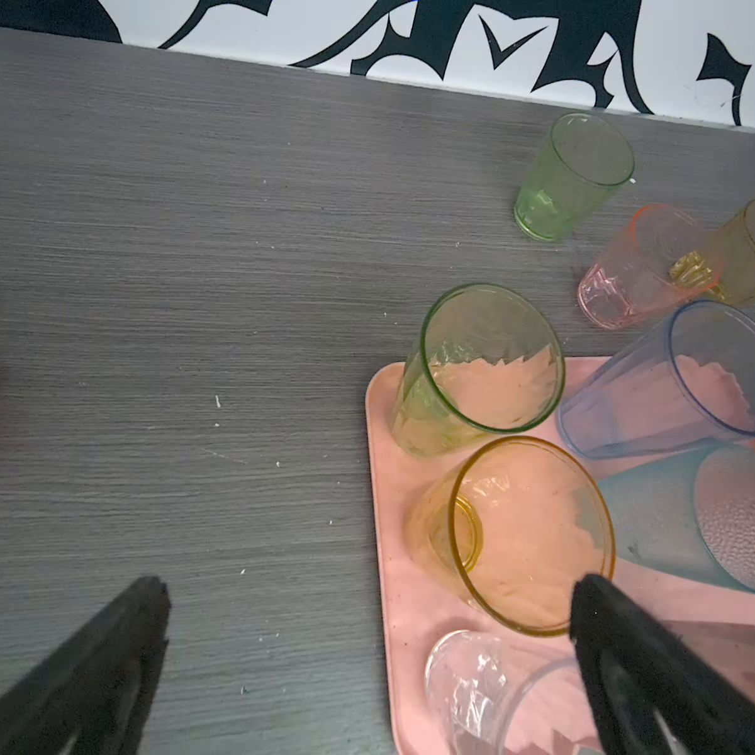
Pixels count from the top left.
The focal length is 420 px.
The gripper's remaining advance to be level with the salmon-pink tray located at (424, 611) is 13.4cm.
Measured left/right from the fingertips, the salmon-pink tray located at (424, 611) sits 4.6cm right.
